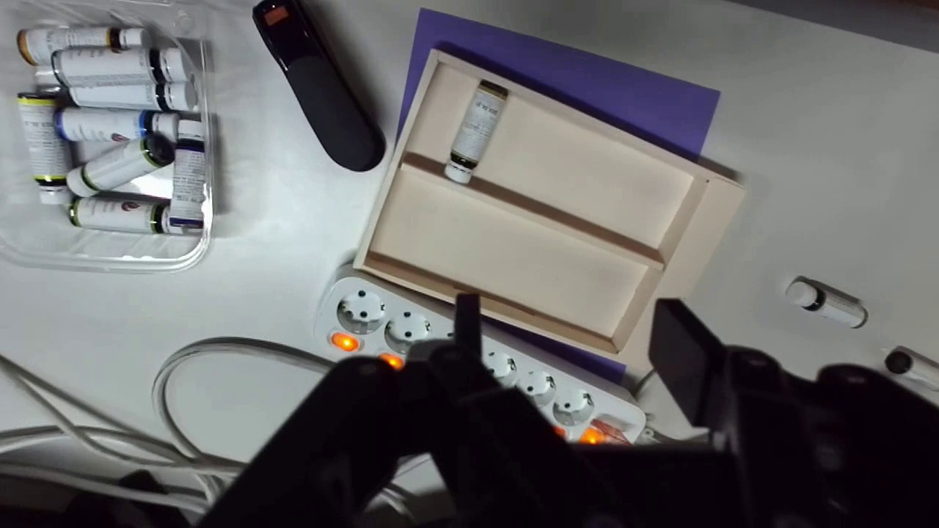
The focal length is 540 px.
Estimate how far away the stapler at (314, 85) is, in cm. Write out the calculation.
Physical size: about 3.6 cm
Edges: (296, 97), (340, 70)
Apparent size = sqrt((340 - 296)^2 + (97 - 70)^2) = 52 px
Distance = focal length * physical size / apparent size = 540 * 3.6 / 52 = 37.4 cm
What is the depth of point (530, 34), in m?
0.42
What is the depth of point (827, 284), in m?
0.53
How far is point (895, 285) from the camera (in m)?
0.55
